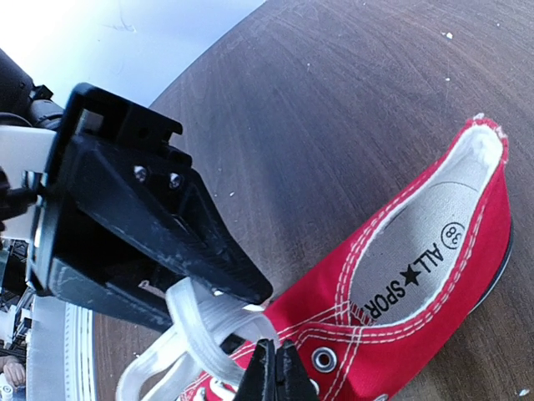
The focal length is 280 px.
Compute the x-y correction (gripper frame, no approach) needed to point the gripper at the insole. Answer in a sentence. Correction is 0.065 m to the right and 0.010 m up.
Going 0.07 m along the direction the fingers point: short of the shoe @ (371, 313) still? Answer yes or no. no
Please estimate how far the insole lies ahead of the gripper tips along its pointing axis. Tell me briefly. 0.040 m along the approach axis.
Is the arm lined up on the shoe, give or take 0.03 m? Answer yes or no. no
